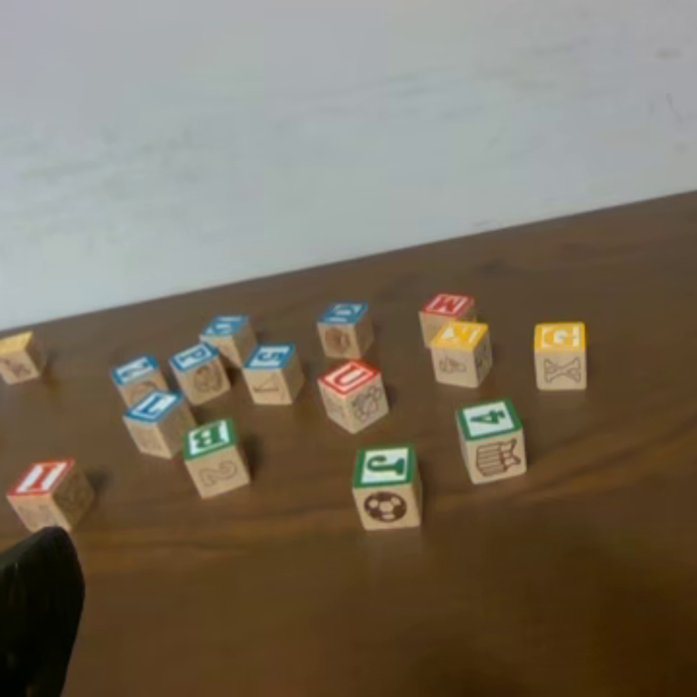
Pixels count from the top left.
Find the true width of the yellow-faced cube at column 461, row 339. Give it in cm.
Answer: 3.8 cm
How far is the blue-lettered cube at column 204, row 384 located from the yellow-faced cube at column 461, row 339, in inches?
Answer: 7.3 in
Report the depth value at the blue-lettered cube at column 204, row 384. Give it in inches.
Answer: 17.7 in
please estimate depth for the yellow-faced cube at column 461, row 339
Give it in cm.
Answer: 40.2 cm
